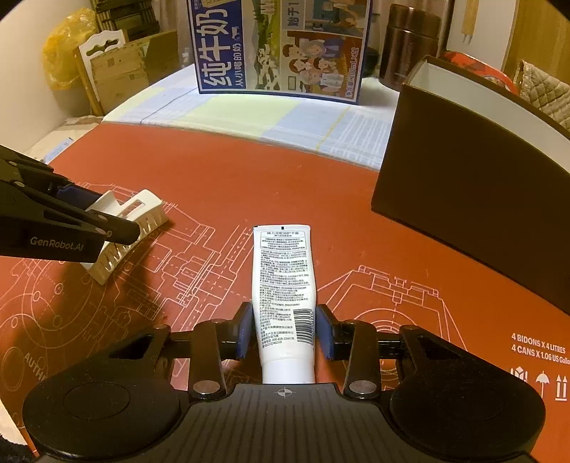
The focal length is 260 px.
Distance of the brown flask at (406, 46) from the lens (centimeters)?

Around 36.8 centimeters

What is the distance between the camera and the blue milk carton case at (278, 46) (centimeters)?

Around 31.9 centimeters

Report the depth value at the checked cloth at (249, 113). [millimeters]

Around 349 millimeters

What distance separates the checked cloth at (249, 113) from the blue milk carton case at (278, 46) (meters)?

Around 0.121 meters

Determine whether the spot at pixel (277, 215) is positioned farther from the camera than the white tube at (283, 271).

Yes

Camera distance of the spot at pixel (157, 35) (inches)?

Around 31.1 inches

